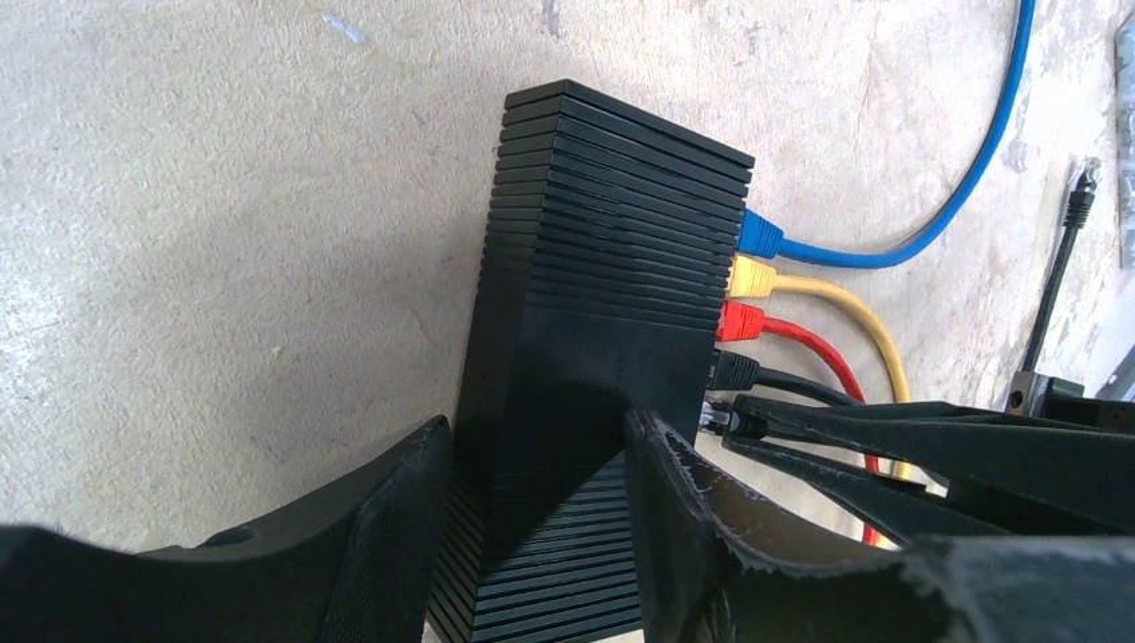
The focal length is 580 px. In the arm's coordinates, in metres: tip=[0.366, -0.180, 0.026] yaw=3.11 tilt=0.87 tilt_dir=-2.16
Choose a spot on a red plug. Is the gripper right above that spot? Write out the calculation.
Red plug: at (743, 318)
Spot straight below the gripper: (545, 420)
Gap right in the image: about 0.073 m
Gap up in the image: about 0.022 m
Image right, in the arm's axes = (cos(yaw), sin(yaw)) = (cos(3.11), sin(3.11)) = (-1.000, 0.032)
Image up, in the arm's axes = (-sin(yaw), cos(yaw)) = (-0.032, -1.000)
Move = gap right * image right + gap up * image up = 0.073 * (-1.000, 0.032) + 0.022 * (-0.032, -1.000) = (-0.074, -0.020) m
Target = tip + move = (0.366, -0.180) + (-0.074, -0.020) = (0.292, -0.200) m
Length of the move = sqrt((-0.074)^2 + (-0.020)^2) = 0.077 m
Lined up (within 0.02 m)? 0.077 >= 0.02, so no
